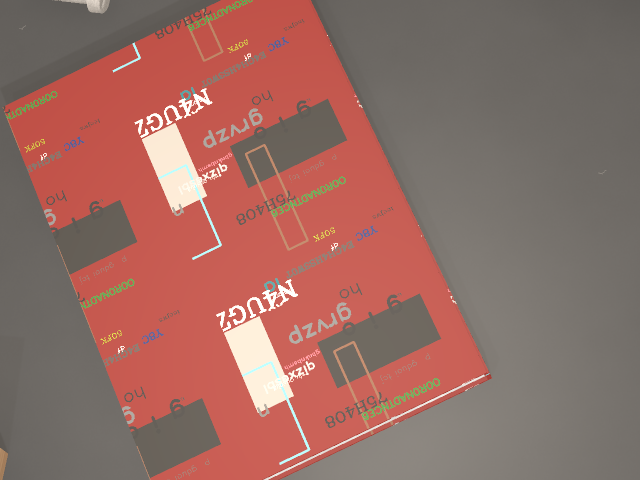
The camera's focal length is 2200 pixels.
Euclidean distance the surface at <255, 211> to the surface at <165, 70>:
8.9 cm
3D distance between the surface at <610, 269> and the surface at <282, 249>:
14.9 cm
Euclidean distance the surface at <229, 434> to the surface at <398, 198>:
13.2 cm
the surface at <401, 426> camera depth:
97.0 cm
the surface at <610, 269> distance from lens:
97.4 cm
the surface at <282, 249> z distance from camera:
100.1 cm
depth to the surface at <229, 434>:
97.5 cm
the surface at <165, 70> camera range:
104.8 cm
